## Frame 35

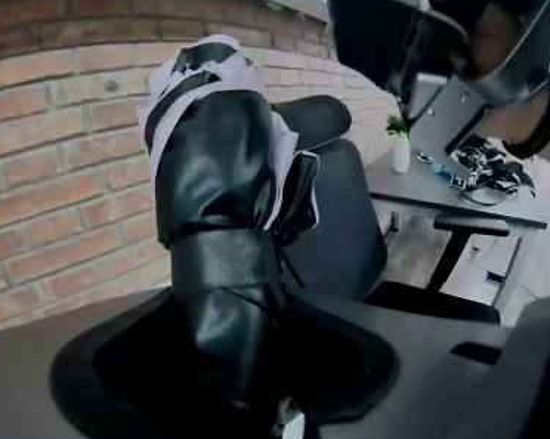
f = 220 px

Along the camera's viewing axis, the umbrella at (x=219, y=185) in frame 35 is 81mm out.
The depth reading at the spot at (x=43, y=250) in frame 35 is 295mm.
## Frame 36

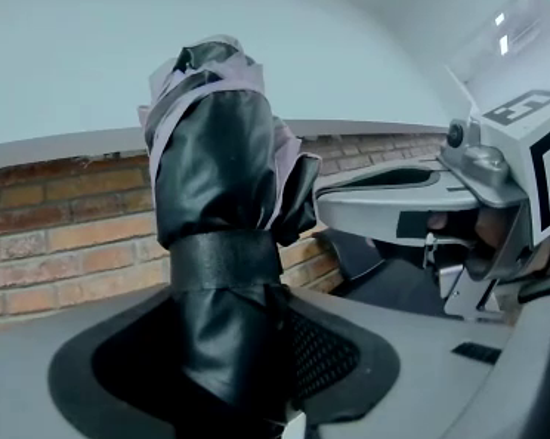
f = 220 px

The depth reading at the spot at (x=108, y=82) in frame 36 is 332mm.
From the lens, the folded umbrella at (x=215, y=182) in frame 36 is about 90mm away.
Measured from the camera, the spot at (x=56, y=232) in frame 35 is 308mm away.
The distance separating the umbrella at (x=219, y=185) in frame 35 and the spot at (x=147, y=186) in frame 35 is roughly 430mm.
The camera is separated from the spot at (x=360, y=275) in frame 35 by 676mm.
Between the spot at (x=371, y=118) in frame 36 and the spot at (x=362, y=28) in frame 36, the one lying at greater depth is the spot at (x=362, y=28) in frame 36.
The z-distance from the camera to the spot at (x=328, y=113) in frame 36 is 698mm.
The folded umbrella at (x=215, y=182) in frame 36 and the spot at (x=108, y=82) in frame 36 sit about 490mm from each other.
